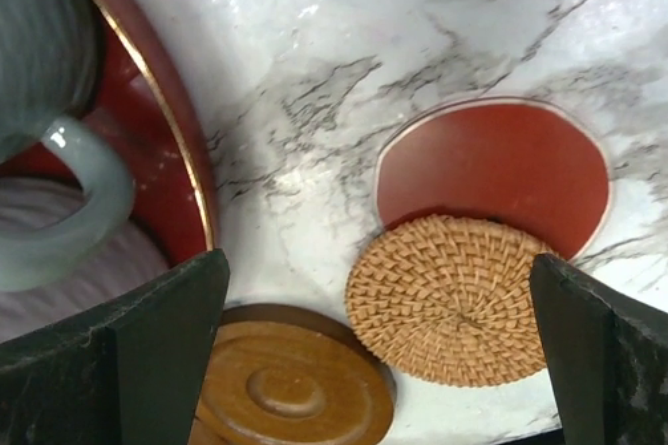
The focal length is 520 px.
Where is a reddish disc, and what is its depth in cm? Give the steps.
Position in the image: (509, 162)
Edge pixels: (383, 151), (608, 190)
Size in pixels = sqrt((608 - 383)**2 + (190 - 151)**2) = 228 px
True size ~ 8.4 cm
Distance from the camera = focal length * true size / size in pixels = 520 * 8.4 / 228 = 19.2 cm
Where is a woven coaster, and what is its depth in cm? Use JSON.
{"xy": [438, 298], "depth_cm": 21.8}
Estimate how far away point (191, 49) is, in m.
0.179
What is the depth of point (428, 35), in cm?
16.8
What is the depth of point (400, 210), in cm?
20.4
